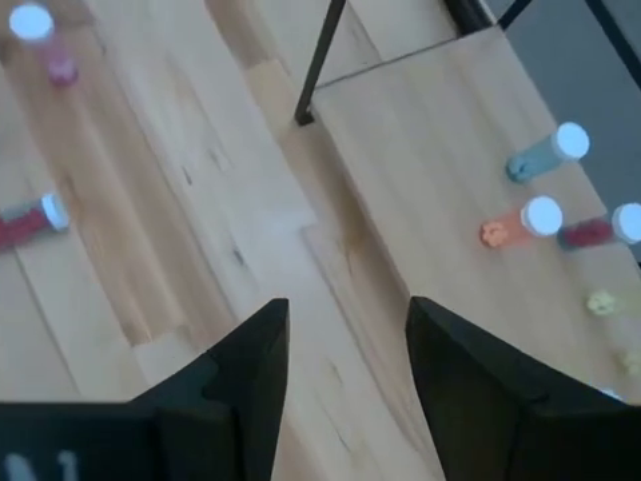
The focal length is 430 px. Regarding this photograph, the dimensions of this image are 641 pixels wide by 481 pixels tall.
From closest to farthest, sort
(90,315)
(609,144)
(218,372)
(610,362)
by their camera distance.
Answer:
(218,372), (90,315), (610,362), (609,144)

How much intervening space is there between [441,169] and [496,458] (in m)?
0.309

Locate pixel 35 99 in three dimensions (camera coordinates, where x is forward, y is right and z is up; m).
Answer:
(0.338, -0.228, 0.113)

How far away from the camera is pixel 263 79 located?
384mm

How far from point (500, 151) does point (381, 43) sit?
0.509 feet

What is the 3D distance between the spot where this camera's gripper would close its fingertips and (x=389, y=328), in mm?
264

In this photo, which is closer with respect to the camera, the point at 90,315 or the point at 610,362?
the point at 90,315

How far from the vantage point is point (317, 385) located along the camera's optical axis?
1.120 feet

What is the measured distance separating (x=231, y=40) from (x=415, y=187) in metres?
0.211

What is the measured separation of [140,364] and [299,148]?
0.216 metres

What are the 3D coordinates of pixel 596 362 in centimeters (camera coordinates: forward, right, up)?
(34.5, 21.8, -9.7)

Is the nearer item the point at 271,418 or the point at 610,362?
the point at 271,418

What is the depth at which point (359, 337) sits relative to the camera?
1.169ft

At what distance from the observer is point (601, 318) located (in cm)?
35.4

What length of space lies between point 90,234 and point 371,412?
0.261m

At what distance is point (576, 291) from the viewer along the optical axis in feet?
1.163

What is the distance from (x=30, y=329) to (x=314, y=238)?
22.4 cm

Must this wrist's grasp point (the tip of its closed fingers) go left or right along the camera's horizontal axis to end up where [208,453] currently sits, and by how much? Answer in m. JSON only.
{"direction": "left", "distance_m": 0.020}

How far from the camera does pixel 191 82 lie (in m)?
0.369

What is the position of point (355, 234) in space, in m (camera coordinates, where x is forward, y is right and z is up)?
(0.373, 0.030, 0.005)

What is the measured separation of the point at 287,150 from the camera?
37.5cm

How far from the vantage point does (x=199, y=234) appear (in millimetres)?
345

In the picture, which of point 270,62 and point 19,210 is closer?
point 19,210

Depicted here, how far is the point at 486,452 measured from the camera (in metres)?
0.067

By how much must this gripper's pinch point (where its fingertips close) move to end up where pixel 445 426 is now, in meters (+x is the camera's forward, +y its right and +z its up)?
(-0.027, 0.016, -0.016)

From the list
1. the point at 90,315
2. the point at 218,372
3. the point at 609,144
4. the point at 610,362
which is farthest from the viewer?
the point at 609,144

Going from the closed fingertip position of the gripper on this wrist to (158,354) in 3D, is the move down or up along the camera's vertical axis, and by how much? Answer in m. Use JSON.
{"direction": "down", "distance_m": 0.067}
